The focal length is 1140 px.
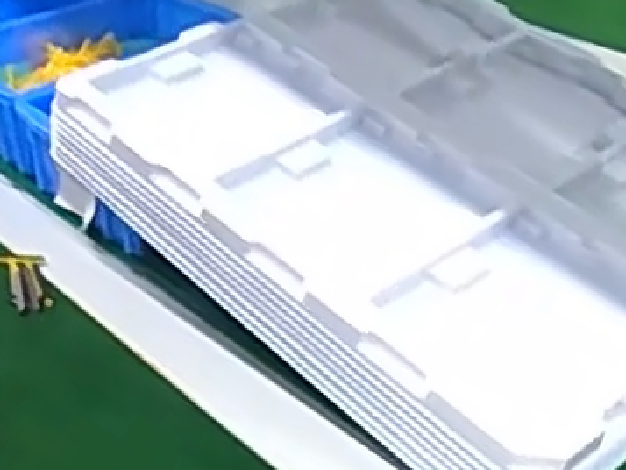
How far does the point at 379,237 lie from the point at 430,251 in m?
0.02

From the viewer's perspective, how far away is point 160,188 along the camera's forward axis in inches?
21.25

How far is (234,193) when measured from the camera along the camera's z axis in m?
0.54

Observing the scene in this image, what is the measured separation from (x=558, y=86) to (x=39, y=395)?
0.33 metres

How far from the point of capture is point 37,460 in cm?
50.0

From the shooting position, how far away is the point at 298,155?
22.77 inches

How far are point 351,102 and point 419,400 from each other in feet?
0.67

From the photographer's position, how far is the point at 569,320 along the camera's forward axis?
511 mm

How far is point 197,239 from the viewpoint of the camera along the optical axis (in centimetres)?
53.3

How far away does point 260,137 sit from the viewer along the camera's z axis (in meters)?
0.58

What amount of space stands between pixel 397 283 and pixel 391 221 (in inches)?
1.73

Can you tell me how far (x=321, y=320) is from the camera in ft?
1.61

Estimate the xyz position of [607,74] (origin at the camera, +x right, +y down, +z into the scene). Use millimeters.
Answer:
(164, -91, 675)

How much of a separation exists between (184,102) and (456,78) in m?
0.16

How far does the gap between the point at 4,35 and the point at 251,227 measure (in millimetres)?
380

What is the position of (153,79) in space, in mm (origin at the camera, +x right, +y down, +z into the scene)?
(-87, -84, 614)

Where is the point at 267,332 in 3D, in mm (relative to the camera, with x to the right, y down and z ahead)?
(-21, 44, 510)

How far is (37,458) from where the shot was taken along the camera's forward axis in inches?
19.72
